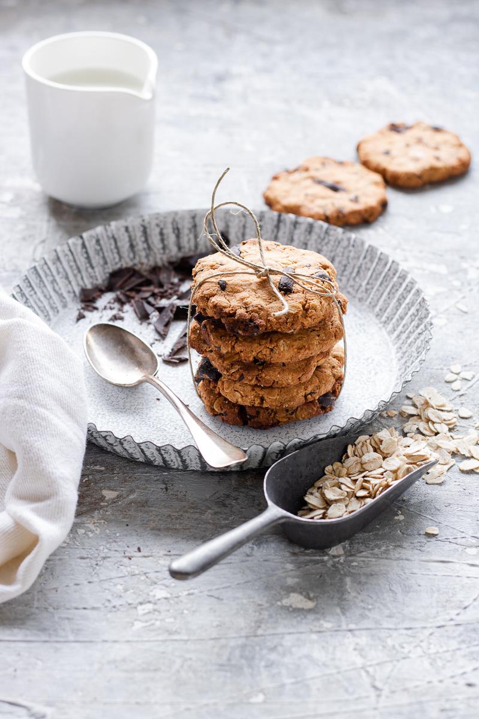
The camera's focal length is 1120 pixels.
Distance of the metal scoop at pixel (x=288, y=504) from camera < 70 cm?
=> yes
